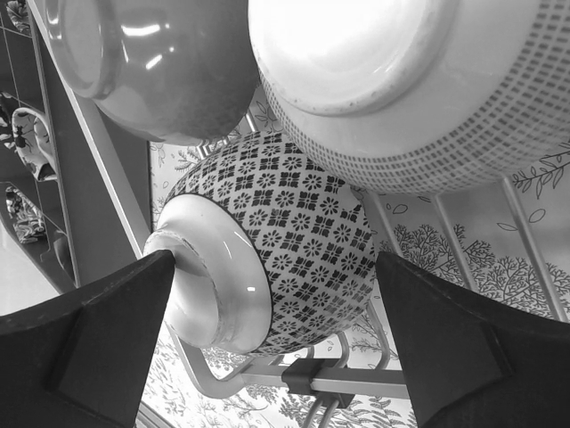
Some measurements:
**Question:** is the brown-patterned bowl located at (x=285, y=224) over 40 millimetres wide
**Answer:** Yes.

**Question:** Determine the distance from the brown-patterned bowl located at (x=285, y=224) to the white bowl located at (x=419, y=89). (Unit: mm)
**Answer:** About 64 millimetres.

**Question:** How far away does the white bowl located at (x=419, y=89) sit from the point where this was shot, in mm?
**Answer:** About 77 millimetres.

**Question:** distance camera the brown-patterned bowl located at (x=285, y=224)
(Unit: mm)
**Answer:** About 126 millimetres.

